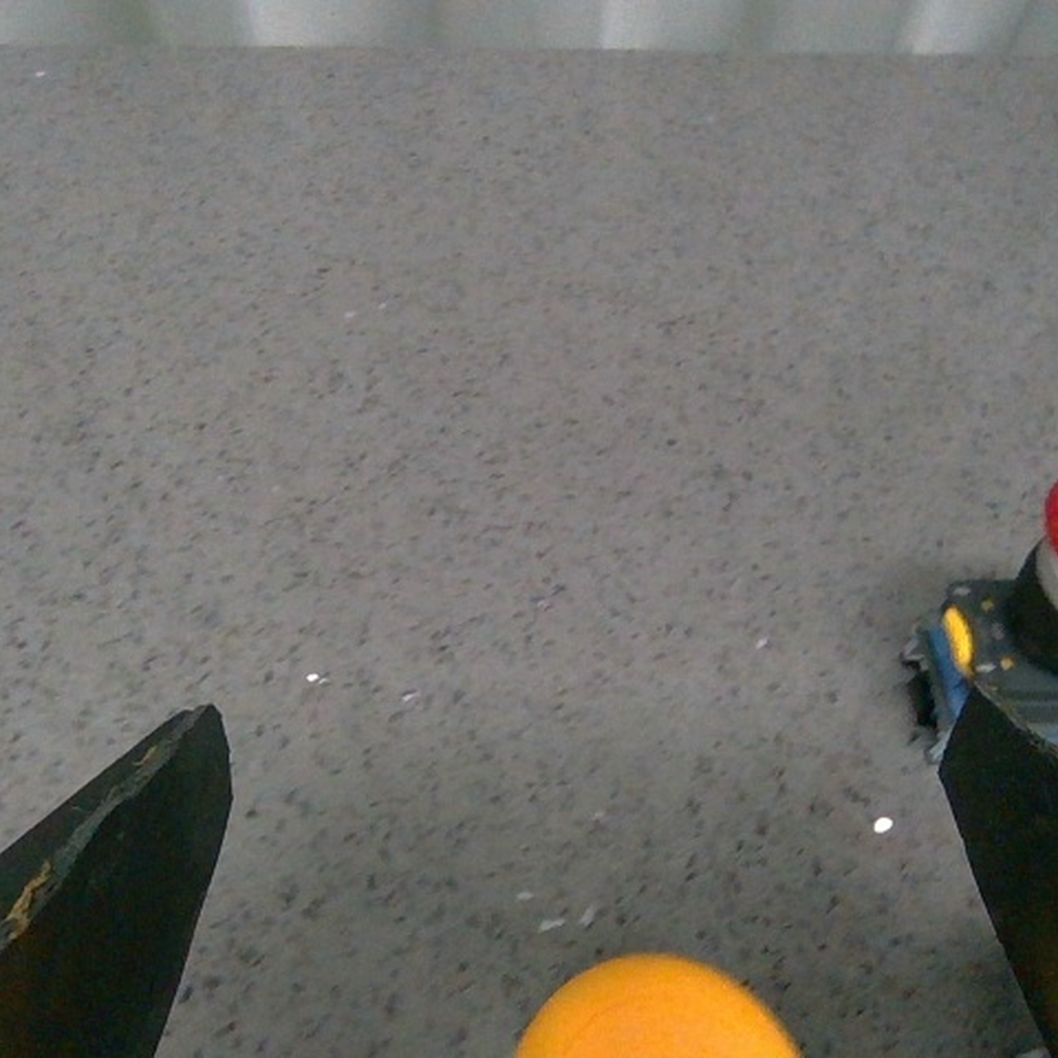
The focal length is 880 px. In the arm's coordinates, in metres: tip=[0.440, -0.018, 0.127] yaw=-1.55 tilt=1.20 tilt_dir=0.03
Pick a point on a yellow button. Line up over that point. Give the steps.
Yellow button: at (638, 1003)
Where the gripper would land: (535, 951)
Offset right in the image ≈ 0.008 m
Offset up in the image ≈ -0.024 m
Image right, in the arm's axes = (cos(yaw), sin(yaw)) = (cos(-1.55), sin(-1.55)) = (0.021, -1.000)
Image up, in the arm's axes = (-sin(yaw), cos(yaw)) = (1.000, 0.021)
Move = offset right × image right + offset up × image up = 0.008 × (0.021, -1.000) + (-0.024) × (1.000, 0.021) = (-0.024, -0.009) m
New position = tip + move = (0.440, -0.018) + (-0.024, -0.009) = (0.416, -0.027) m
Distance to move = √((-0.024)² + (-0.009)²) = 0.026 m
Lined up already (within 0.02 m)? 0.026 ≥ 0.02, so no
